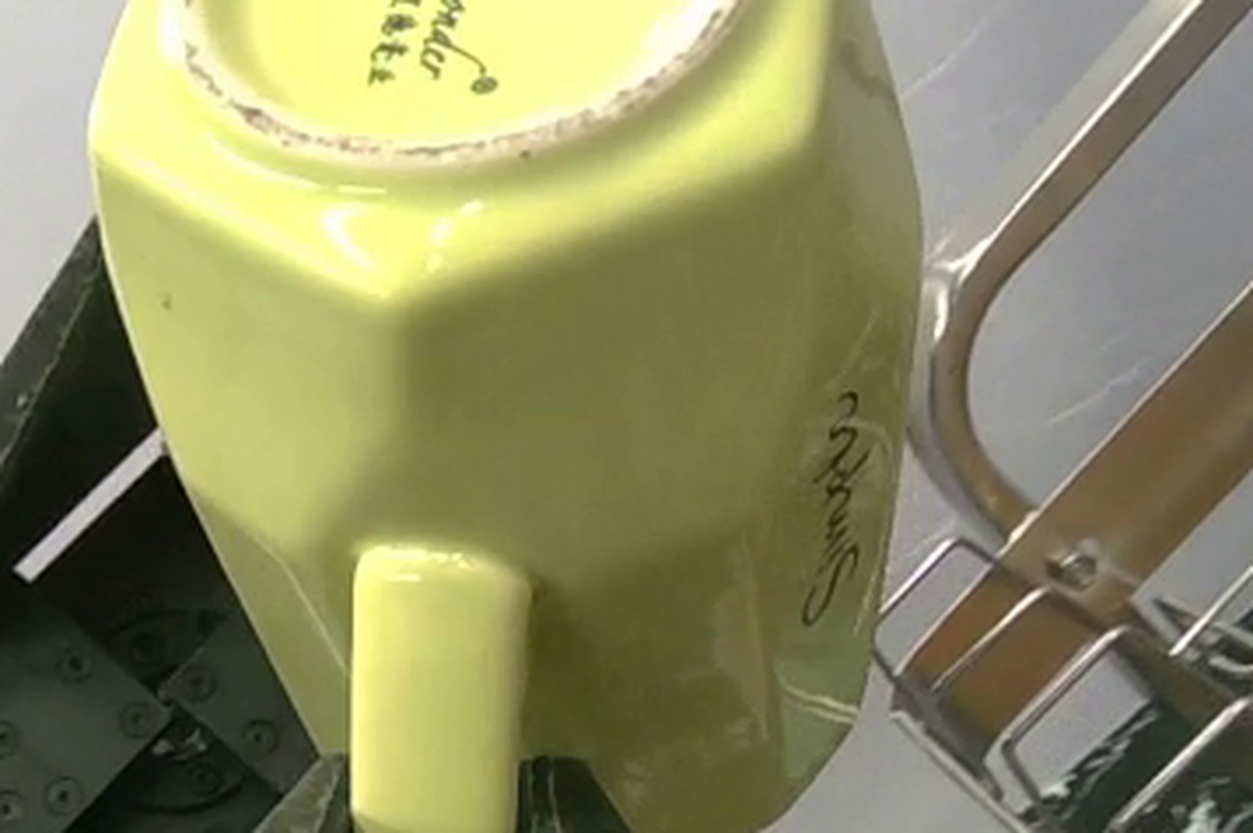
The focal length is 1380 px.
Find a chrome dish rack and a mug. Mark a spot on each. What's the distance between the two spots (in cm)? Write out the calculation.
Chrome dish rack: pixel (1062, 610), depth ≈ 28.5 cm
Mug: pixel (509, 190), depth ≈ 9.7 cm
Gap in the image plane ≈ 11.6 cm
Depth gap = 28.5 - 9.7 = 18.8 cm
Total distance = √(gap in the image plane² + depth gap²) = √(11.6² + 18.8²) = 22.1 cm
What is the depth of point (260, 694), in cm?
24.3
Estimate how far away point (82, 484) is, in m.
0.221
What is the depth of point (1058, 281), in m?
0.694
